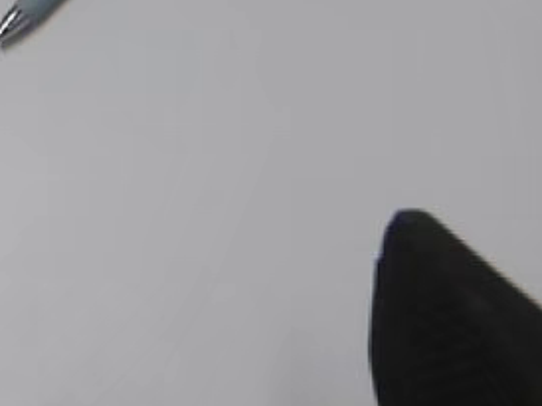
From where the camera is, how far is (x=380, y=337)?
0.123 m

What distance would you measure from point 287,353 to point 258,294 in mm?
22

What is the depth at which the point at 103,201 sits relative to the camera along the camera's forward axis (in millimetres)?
347

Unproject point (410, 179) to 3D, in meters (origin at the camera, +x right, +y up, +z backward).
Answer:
(0.050, 0.009, -0.361)

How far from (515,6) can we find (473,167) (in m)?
0.075

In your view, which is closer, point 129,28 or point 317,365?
point 317,365

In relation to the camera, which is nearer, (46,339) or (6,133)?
(46,339)

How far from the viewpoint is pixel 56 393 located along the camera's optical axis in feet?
1.050

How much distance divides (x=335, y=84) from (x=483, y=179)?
0.209 ft

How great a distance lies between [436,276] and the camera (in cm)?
10.4

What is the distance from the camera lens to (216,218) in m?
0.348

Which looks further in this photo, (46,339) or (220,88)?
(220,88)

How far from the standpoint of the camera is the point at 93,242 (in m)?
0.340

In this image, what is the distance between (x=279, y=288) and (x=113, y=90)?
9.8 centimetres

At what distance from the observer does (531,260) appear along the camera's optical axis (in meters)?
0.354

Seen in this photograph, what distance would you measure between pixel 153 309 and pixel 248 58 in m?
0.106

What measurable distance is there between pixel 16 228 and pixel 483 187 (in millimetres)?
168

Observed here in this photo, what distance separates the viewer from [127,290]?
1.099ft

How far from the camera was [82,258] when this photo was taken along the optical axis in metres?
0.338

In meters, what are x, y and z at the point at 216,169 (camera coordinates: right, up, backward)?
(-0.020, 0.012, -0.356)

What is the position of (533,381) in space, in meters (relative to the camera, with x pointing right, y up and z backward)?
(0.022, -0.015, -0.087)
